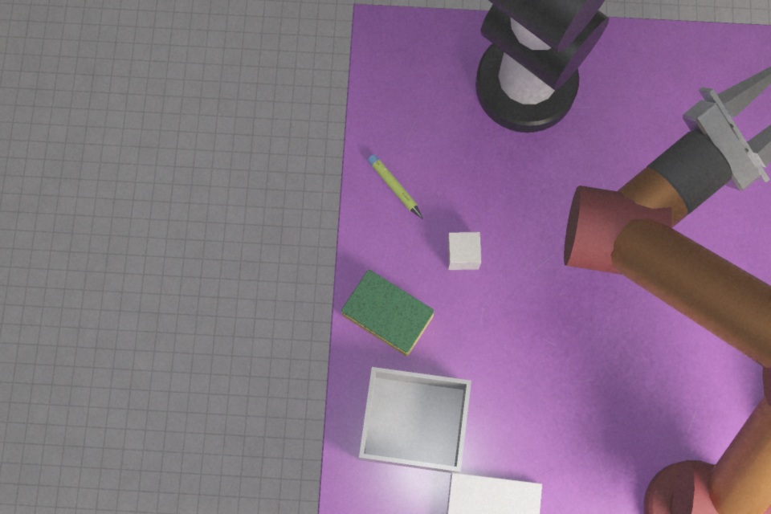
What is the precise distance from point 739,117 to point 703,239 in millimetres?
185

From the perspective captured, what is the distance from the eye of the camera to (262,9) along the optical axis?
2449 millimetres

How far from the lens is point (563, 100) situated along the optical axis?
1.435 m

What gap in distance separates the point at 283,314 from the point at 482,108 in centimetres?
94.1

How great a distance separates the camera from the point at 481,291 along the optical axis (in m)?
1.407

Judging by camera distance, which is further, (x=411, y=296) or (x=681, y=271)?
(x=411, y=296)

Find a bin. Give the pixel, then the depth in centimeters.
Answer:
(415, 420), 136.3 centimeters

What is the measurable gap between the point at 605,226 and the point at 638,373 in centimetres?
34.3

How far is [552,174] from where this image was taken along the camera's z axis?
1.446m

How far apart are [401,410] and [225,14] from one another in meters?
1.373

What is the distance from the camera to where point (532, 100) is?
142.4 cm

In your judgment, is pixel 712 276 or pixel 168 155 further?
pixel 168 155

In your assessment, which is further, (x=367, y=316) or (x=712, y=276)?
(x=367, y=316)

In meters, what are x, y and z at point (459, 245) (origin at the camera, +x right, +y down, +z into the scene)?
(0.096, -0.015, 1.381)

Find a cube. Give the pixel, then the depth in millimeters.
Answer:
(463, 250), 1379 millimeters

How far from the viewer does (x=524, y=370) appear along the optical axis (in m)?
1.381

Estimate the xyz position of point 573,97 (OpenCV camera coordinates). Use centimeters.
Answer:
(25.3, -21.5, 143.7)

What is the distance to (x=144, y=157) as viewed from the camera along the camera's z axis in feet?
7.747

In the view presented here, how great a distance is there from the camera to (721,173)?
1125 mm
